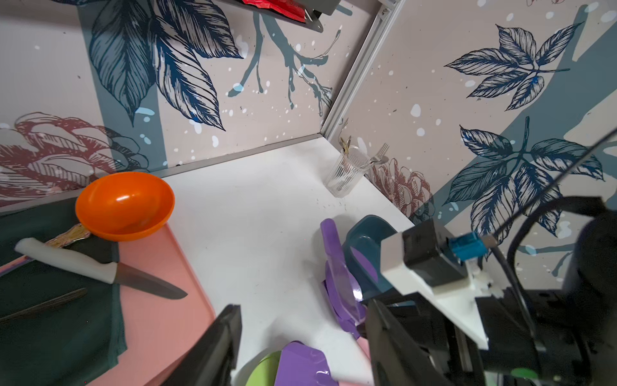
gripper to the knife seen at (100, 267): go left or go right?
Left
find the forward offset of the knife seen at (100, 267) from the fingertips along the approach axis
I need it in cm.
Approx. 14.9 centimeters
